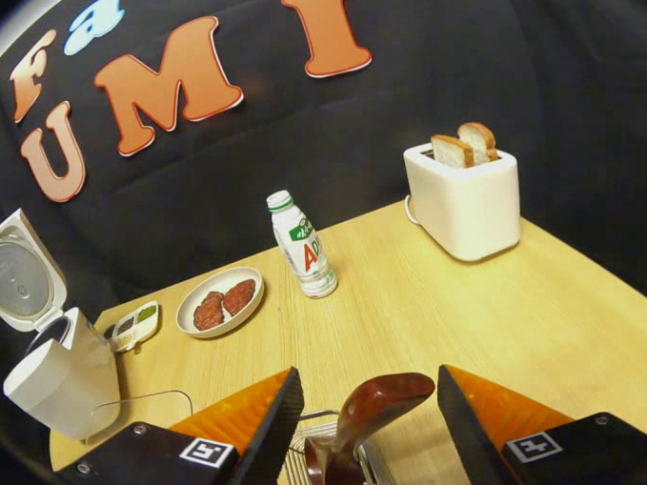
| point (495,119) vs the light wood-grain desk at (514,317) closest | the light wood-grain desk at (514,317) |
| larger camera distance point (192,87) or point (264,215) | point (264,215) |
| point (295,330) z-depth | 45.5 cm |
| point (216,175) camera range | 72.8 cm |
